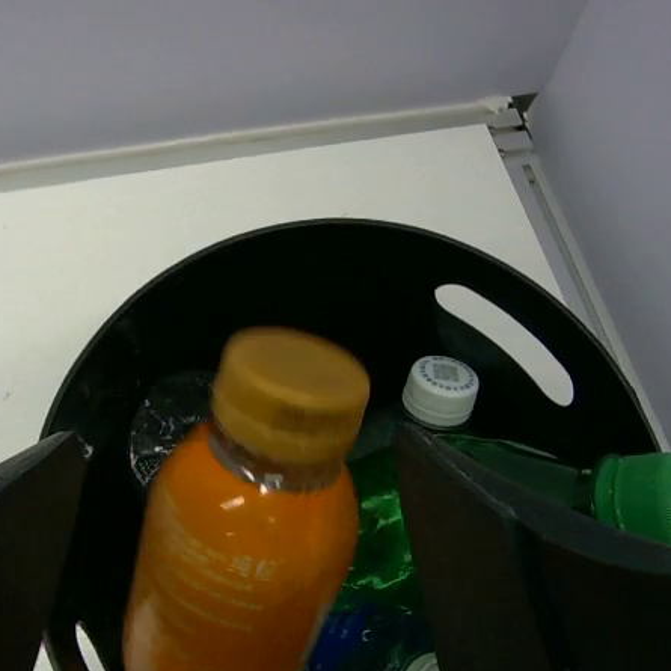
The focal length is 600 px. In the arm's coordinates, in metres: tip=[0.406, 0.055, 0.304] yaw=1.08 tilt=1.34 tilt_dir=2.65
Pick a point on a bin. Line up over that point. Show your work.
Bin: pixel (302, 243)
Where the gripper would land: (249, 580)
Gap right in the picture ≈ 0.021 m
Gap up in the picture ≈ 0.087 m
Picture right, in the arm's axes = (cos(yaw), sin(yaw)) = (cos(1.08), sin(1.08)) = (0.471, 0.882)
Picture up, in the arm's axes = (-sin(yaw), cos(yaw)) = (-0.882, 0.471)
Move = gap right * picture right + gap up * picture up = 0.021 * (0.471, 0.882) + 0.087 * (-0.882, 0.471) = (-0.067, 0.059) m
Goal = tip + move = (0.406, 0.055) + (-0.067, 0.059) = (0.339, 0.114) m
Distance to move = sqrt((-0.067)^2 + 0.059^2) = 0.089 m
Already lined up (within 0.02 m)? 0.089 >= 0.02, so no
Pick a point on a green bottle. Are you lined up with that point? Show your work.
Green bottle: pixel (641, 499)
Where the gripper would land: (249, 580)
Gap right in the picture ≈ 0.121 m
Gap up in the picture ≈ -0.007 m, after correcting for the viewing angle (in raw pixels, the point is above the landing spot)
Picture right, in the arm's axes = (cos(yaw), sin(yaw)) = (cos(1.08), sin(1.08)) = (0.471, 0.882)
Picture up, in the arm's axes = (-sin(yaw), cos(yaw)) = (-0.882, 0.471)
Move = gap right * picture right + gap up * picture up = 0.121 * (0.471, 0.882) + (-0.007) * (-0.882, 0.471) = (0.063, 0.103) m
Goal = tip + move = (0.406, 0.055) + (0.063, 0.103) = (0.469, 0.158) m
Distance to move = sqrt(0.063^2 + 0.103^2) = 0.121 m
Lined up (within 0.02 m)? 0.121 >= 0.02, so no
